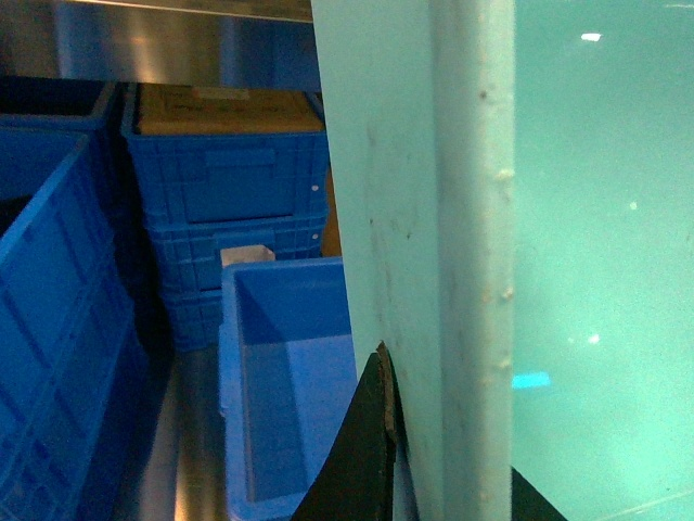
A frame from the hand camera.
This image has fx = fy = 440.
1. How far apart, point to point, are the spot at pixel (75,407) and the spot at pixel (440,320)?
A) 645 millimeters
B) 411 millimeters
A
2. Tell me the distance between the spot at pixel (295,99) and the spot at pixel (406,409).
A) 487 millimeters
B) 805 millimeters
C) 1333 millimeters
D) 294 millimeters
B
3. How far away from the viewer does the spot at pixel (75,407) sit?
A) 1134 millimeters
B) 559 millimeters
B
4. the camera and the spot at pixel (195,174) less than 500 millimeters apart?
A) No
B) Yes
A
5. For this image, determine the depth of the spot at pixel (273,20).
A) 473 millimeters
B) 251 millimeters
A
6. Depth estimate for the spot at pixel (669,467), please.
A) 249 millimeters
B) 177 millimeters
B
